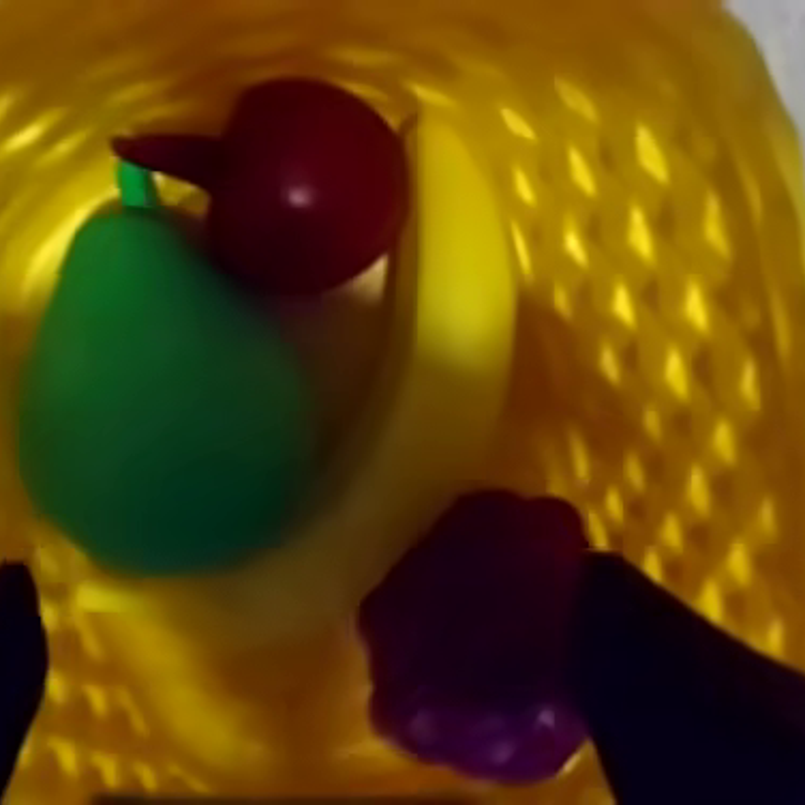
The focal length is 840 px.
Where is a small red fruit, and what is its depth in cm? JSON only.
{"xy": [302, 183], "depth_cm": 15.6}
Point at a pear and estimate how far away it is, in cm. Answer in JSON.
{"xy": [157, 395], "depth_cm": 15.7}
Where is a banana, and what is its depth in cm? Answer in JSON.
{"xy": [452, 365], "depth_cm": 18.2}
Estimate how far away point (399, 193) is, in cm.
16.5
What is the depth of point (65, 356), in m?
0.161
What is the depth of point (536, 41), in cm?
13.2
